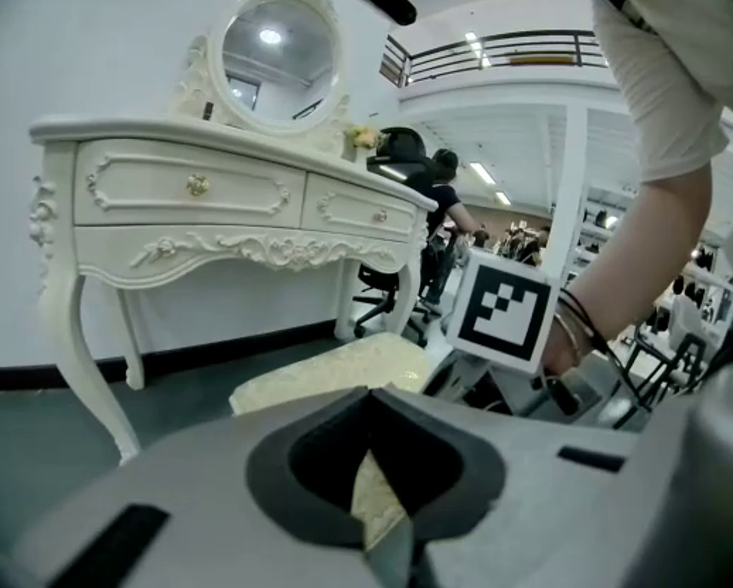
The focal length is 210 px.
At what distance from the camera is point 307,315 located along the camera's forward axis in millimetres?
1052

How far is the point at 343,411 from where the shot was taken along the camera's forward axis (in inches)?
3.40

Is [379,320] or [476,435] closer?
[476,435]

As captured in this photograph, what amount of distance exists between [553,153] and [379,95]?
9.720 ft

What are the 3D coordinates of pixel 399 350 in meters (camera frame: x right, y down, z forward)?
(0.065, 0.113, 0.414)

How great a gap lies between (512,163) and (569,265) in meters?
2.906

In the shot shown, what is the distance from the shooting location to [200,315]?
699 millimetres

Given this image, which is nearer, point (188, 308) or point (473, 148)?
point (188, 308)

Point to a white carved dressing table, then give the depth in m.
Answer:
[205, 190], 0.262 m

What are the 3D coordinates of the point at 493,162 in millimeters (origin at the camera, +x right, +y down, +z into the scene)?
(2549, -2632, 3444)

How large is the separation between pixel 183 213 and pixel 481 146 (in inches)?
176.53

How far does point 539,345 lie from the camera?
113 mm

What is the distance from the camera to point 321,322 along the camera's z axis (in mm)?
1126

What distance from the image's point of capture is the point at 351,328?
4.239ft

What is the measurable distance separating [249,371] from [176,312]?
37.4 cm

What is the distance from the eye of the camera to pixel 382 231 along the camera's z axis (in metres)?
0.571

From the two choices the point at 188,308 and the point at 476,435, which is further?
the point at 188,308

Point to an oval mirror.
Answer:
(282, 48)

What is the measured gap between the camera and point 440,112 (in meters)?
2.295
